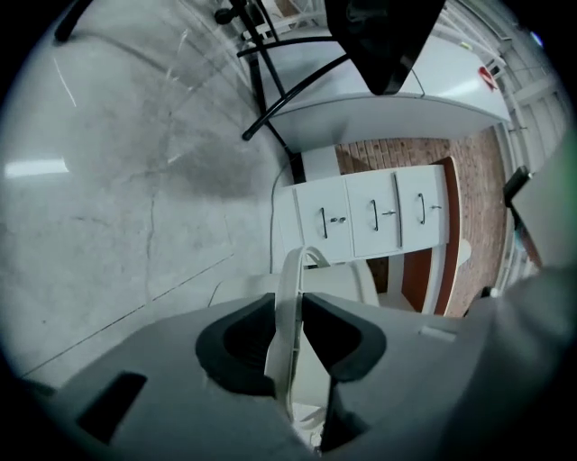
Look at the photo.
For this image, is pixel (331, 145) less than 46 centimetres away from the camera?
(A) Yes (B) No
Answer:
B
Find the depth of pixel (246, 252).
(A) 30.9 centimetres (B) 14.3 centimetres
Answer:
A
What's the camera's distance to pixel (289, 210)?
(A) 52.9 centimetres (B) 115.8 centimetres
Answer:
A
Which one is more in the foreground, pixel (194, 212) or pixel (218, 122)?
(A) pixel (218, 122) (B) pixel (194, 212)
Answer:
B
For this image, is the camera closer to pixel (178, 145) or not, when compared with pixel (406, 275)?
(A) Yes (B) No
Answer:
A
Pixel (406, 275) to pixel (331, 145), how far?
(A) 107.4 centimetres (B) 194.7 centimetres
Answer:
A
